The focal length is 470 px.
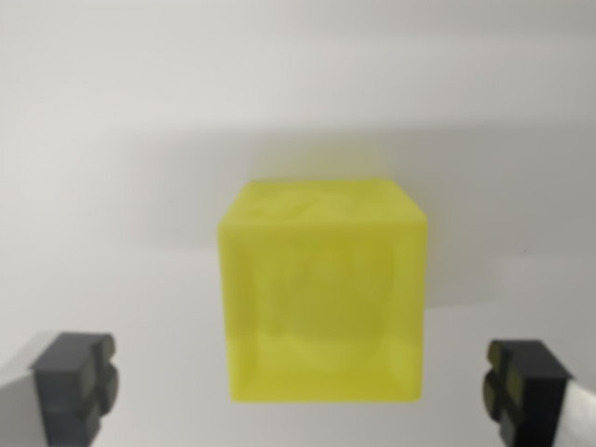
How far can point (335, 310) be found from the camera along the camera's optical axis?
5.10 inches

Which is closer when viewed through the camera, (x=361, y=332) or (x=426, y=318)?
(x=361, y=332)

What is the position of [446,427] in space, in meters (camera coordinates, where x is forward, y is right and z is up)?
(0.198, 0.059, -0.085)

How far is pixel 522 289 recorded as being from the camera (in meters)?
0.183

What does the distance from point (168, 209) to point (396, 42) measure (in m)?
0.100

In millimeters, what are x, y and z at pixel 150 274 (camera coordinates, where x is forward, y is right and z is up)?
(181, -59, -19)

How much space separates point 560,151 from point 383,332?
96 millimetres

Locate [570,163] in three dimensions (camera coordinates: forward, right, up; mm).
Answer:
(169, 94, 22)

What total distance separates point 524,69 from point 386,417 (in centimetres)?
14.3

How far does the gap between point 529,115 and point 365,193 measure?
65 mm

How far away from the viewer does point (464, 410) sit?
19.6cm

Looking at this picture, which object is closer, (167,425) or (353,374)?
(353,374)

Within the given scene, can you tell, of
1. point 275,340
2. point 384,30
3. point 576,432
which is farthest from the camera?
point 384,30

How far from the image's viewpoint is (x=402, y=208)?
0.453 ft

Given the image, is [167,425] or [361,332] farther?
[167,425]

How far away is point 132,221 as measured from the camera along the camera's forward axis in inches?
6.92

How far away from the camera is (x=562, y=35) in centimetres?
15.7

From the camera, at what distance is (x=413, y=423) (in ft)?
0.649

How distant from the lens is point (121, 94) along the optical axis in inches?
6.42

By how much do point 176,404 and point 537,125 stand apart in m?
0.175

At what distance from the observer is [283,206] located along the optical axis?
0.143 metres

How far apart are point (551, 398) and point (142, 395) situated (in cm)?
15.9

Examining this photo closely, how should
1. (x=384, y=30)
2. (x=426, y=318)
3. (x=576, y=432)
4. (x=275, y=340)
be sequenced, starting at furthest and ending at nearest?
1. (x=426, y=318)
2. (x=384, y=30)
3. (x=275, y=340)
4. (x=576, y=432)
